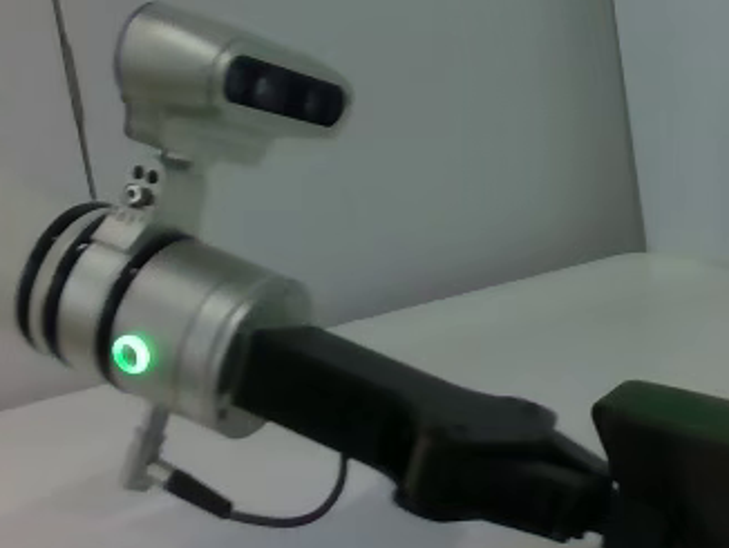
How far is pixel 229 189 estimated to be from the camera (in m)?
0.849

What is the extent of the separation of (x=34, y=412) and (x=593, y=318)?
33.1 centimetres

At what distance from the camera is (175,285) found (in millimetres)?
449

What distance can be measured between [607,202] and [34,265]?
58.8 cm

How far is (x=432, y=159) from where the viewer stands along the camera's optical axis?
906 mm

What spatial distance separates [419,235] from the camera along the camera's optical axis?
91.4cm

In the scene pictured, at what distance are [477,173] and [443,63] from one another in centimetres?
8.1

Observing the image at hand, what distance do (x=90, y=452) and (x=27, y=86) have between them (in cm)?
21.6

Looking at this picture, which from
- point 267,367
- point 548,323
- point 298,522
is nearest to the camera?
point 267,367

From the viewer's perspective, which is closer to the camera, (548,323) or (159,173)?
(159,173)

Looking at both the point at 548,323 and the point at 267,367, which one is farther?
the point at 548,323

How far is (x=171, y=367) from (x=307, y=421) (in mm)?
48

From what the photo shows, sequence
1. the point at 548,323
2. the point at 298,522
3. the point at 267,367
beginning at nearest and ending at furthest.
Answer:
1. the point at 267,367
2. the point at 298,522
3. the point at 548,323

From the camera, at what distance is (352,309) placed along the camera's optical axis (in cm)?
90.5

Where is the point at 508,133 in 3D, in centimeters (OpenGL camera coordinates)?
(9.9, 9.7, -92.7)

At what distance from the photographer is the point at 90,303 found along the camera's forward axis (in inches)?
17.82

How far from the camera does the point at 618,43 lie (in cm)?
94.1

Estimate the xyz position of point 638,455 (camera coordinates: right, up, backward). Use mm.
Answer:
(85, -56, -421)

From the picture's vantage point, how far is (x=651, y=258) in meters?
0.922

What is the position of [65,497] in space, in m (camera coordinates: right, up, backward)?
(-0.142, -0.106, -0.672)

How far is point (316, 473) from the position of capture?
2.143ft

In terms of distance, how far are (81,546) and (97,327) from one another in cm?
19.4

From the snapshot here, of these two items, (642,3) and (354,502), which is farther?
(642,3)
